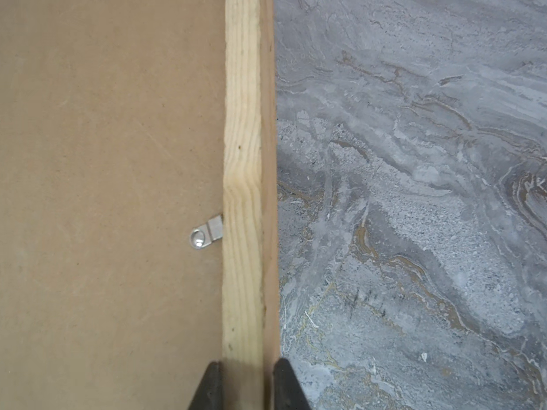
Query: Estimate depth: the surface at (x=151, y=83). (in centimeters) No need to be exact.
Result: About 13 centimeters
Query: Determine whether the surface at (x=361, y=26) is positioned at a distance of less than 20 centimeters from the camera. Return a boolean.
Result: False
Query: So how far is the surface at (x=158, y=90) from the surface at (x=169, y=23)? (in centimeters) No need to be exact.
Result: About 3 centimeters
